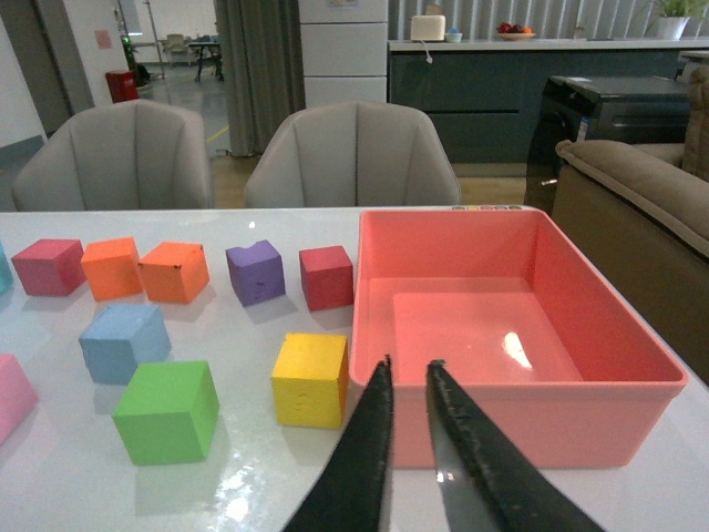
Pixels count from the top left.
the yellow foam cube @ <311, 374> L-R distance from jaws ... Left: 1.8 inches.
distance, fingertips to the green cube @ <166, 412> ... 12.2 inches.
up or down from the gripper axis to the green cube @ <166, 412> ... Down.
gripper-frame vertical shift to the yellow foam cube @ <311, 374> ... Down: 7.9 inches.
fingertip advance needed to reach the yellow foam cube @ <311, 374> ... 8.3 inches.
